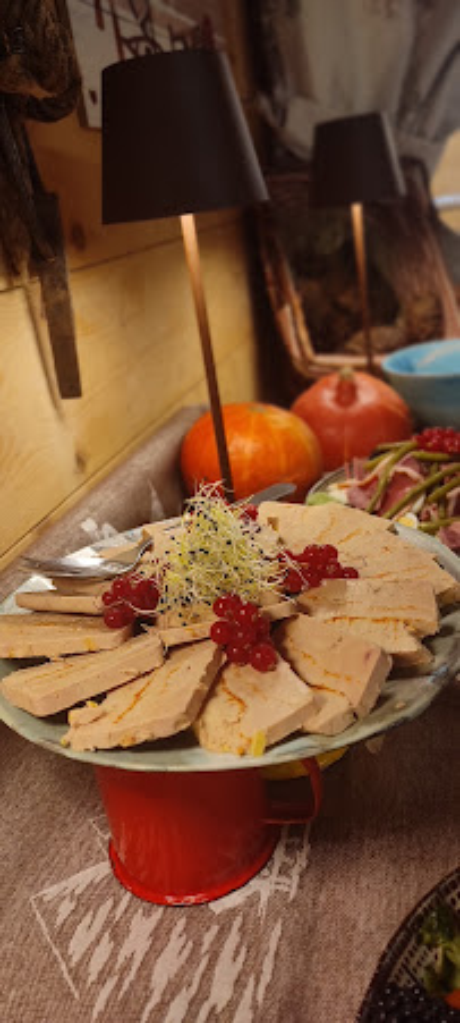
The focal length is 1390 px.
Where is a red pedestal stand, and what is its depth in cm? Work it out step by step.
Position in the image: (191, 831)
Edge pixels: (112, 838), (316, 813)
Span in pixels = √((316 − 112)² + (838 − 813)²) = 206 px
True span ≈ 11.3 cm
Distance from the camera = focal length × true span ÷ span in pixels = 1390 × 11.3 ÷ 206 = 76.2 cm
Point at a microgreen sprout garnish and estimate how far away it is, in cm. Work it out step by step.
Position in the image: (216, 556)
Edge pixels: (159, 597), (257, 522)
Span in pixels = √((257 − 159)² + (597 − 522)²) = 123 px
True span ≈ 6.9 cm
Distance from the camera = focal length × true span ÷ span in pixels = 1390 × 6.9 ÷ 123 = 78.0 cm
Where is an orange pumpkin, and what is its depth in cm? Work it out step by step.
Position in the image: (252, 450)
Edge pixels: (182, 450), (318, 450)
Span in pixels = 318 − 182 = 136 px
True span ≈ 12.3 cm
Distance from the camera = focal length × true span ÷ span in pixels = 1390 × 12.3 ÷ 136 = 125.7 cm
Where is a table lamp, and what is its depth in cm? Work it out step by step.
Position in the image: (180, 162)
Edge pixels: (162, 53), (230, 497)
Span in pixels = √((230 − 162)² + (497 − 53)²) = 449 px
True span ≈ 31.8 cm
Distance from the camera = focal length × true span ÷ span in pixels = 1390 × 31.8 ÷ 449 = 98.4 cm
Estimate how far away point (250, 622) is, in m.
0.734
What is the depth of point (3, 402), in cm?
97.8
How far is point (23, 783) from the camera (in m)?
0.872
